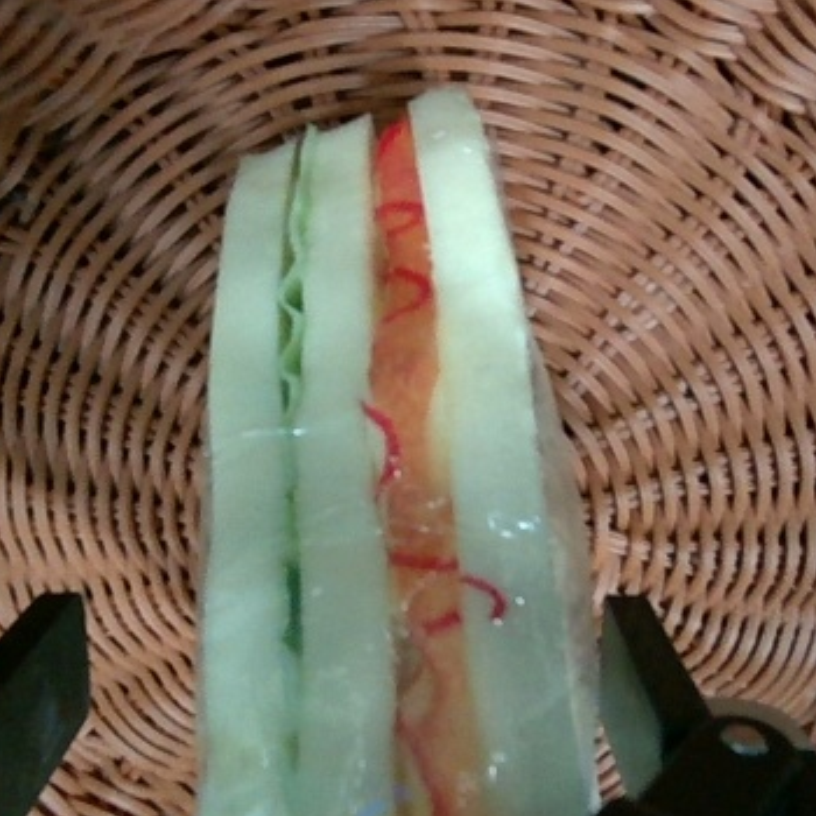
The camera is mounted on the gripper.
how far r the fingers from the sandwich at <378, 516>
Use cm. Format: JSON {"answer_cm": 4.5}
